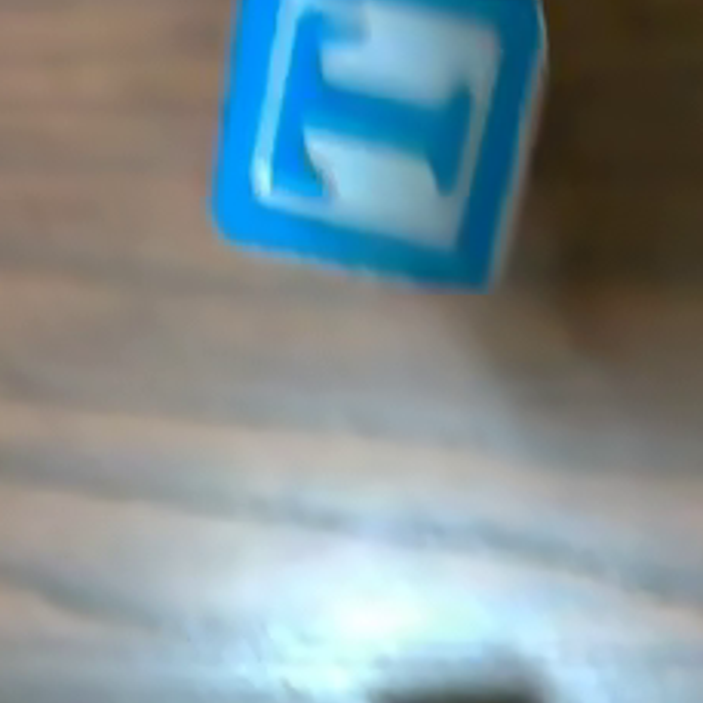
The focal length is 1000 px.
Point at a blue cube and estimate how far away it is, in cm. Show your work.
Position in the image: (379, 112)
Edges: (225, 81), (534, 133)
Apparent size = √((534 − 225)² + (133 − 81)²) = 313 px
True size ≈ 3.2 cm
Distance from the camera = focal length × true size ÷ apparent size = 1000 × 3.2 ÷ 313 = 10.2 cm
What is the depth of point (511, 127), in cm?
10.0
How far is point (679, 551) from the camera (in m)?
0.14
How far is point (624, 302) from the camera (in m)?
0.13
